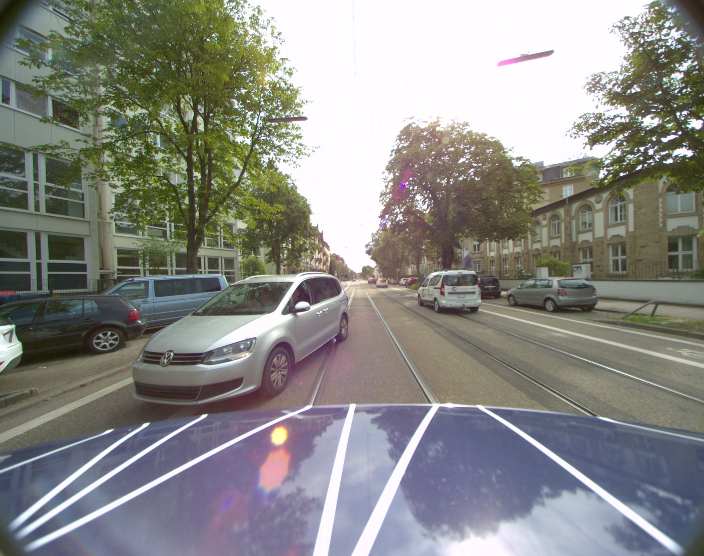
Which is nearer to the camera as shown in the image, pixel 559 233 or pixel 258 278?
pixel 559 233

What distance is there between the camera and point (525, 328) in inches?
300

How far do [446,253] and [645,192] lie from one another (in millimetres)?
13038

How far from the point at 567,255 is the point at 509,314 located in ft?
57.2

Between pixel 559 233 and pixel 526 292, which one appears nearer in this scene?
pixel 526 292

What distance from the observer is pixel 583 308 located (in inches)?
379

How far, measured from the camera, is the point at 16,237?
12.9m

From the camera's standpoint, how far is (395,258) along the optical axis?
53.6 metres

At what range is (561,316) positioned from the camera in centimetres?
980

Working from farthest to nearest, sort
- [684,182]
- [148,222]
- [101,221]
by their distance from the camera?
[101,221], [148,222], [684,182]

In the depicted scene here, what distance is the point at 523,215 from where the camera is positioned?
16906mm

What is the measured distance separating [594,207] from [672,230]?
4946 mm

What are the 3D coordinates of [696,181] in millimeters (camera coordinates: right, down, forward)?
(8705, -2521, 6269)

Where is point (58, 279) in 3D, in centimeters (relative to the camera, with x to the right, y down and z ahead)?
(-1442, -5, 1207)

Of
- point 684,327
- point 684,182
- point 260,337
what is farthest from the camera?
point 684,327

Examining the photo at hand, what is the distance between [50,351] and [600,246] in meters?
29.5

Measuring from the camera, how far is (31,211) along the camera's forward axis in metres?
11.4

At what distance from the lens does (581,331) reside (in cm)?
714

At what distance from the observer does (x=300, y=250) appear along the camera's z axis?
27422 millimetres

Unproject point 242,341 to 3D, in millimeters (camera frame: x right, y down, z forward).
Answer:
(-1366, 746, 3040)

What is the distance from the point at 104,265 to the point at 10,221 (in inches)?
257

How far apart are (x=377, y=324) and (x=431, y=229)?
18.8m

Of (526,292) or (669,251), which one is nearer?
(526,292)
